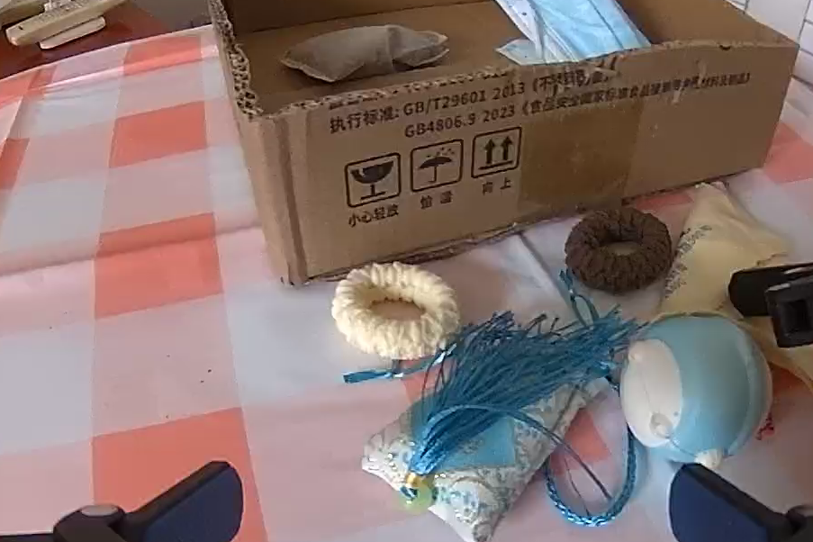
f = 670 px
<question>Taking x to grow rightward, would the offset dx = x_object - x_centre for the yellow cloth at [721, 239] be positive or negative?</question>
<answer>positive</answer>
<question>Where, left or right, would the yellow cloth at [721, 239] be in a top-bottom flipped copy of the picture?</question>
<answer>right</answer>
